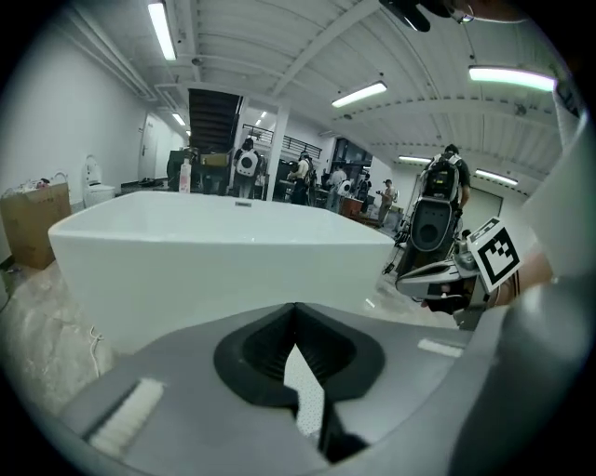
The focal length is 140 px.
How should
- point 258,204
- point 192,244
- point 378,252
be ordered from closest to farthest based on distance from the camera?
point 192,244
point 378,252
point 258,204

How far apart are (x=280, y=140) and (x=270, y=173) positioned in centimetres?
84.6

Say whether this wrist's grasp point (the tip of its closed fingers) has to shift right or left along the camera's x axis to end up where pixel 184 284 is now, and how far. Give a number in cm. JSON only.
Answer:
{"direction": "left", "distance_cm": 33.7}

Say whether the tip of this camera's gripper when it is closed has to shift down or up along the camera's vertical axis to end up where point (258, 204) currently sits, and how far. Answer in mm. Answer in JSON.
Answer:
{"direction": "up", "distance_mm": 270}

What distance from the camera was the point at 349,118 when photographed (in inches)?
97.45

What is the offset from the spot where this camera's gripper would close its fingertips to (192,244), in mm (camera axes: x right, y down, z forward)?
(-273, -29, 201)

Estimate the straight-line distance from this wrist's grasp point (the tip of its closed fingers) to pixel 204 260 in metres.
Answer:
0.350

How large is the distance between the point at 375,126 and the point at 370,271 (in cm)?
431.7

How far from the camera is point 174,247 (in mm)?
292

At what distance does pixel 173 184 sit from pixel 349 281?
3.508 m

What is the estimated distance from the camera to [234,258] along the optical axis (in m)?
0.381

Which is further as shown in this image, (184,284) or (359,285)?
(359,285)

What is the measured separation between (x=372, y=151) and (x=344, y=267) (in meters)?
5.542

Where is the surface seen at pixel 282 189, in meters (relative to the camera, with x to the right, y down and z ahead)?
(-0.363, -1.264, 3.682)

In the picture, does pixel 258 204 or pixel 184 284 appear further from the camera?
pixel 258 204

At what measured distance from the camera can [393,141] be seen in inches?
134.05

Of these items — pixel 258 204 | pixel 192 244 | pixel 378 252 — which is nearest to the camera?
pixel 192 244

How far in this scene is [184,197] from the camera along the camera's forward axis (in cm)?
71.5

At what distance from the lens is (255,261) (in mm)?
415

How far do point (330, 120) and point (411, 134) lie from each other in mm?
2274

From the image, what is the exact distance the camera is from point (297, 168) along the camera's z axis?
9.150 feet

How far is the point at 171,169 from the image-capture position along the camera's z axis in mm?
2152

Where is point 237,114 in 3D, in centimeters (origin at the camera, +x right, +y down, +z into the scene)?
(-161.0, -331.2, 295.1)

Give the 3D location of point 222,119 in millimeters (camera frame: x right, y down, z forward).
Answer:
(-2014, -3182, 2903)

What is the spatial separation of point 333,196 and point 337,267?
373.8 centimetres

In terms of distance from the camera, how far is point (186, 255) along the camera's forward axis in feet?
1.029
